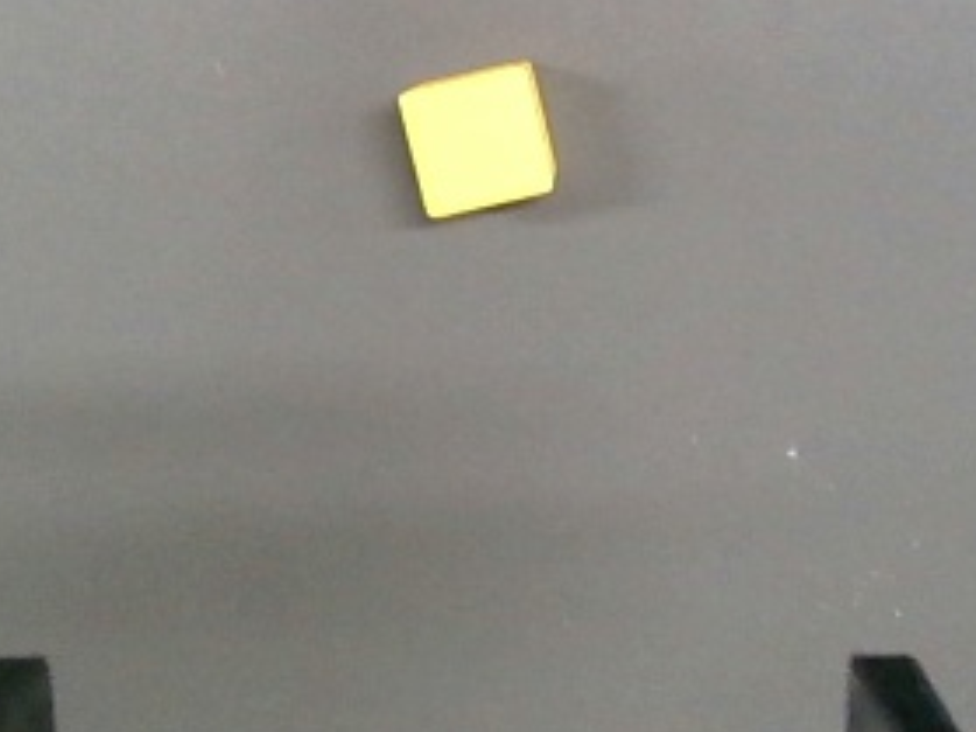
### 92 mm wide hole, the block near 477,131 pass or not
yes

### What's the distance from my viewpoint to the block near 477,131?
517 mm

